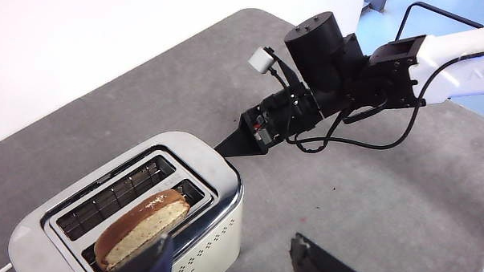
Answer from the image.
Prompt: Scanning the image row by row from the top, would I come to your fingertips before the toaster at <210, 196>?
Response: no

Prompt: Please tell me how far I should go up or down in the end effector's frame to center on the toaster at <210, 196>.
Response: 0.100 meters down

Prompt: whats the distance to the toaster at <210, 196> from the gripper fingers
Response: 0.289 meters

